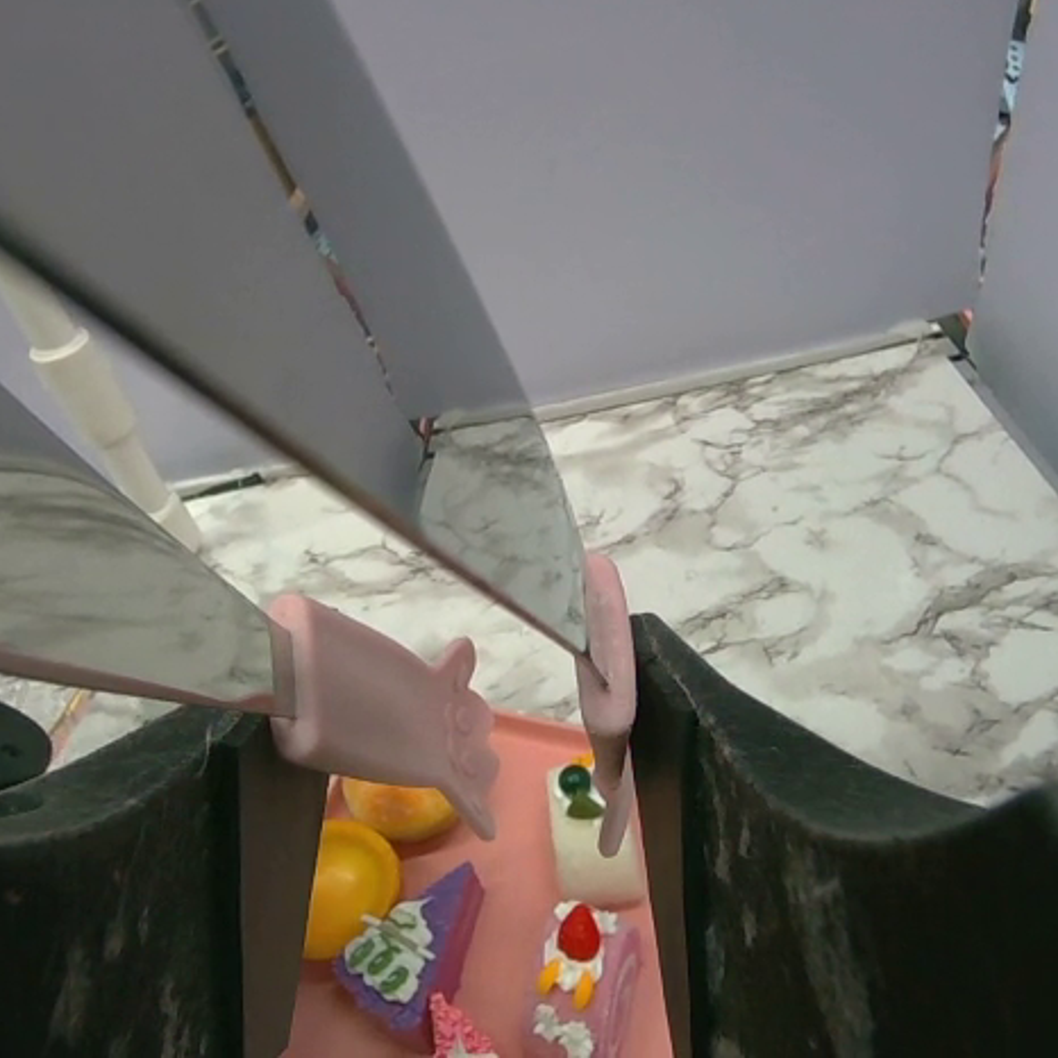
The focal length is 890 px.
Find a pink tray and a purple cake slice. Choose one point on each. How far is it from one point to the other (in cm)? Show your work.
Pink tray: at (514, 866), depth ≈ 42.0 cm
Purple cake slice: at (409, 954), depth ≈ 36.6 cm
Gap in the image plane ≈ 4.6 cm
Depth gap = 42.0 − 36.6 = 5.4 cm
Straight-line distance = √(gap in the image plane² + depth gap²) = √(4.6² + 5.4²) = 7.1 cm
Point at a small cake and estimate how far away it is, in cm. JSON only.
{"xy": [605, 882], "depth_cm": 37.5}
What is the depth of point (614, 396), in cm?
65.5
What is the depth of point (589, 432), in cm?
63.3
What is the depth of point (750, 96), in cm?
53.9
